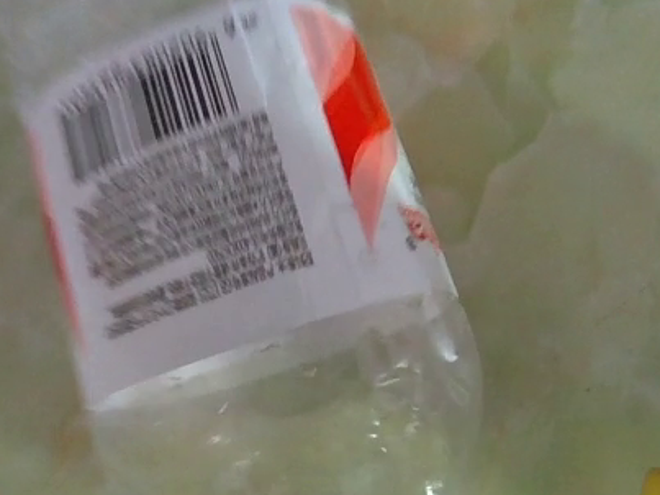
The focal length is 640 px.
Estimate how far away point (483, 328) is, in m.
0.134
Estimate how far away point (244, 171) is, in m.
0.088
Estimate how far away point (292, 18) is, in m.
0.092
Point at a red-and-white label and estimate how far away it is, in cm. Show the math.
Location: (233, 204)
Edges: (166, 26), (269, 341)
Span in the image = √((269 − 166)² + (341 − 26)²) = 331 px
Actual span ≈ 4.6 cm
Depth = focal length × actual span ÷ span in the image = 640 × 4.6 ÷ 331 = 8.9 cm
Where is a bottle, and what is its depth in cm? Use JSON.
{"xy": [280, 248], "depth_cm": 8.7}
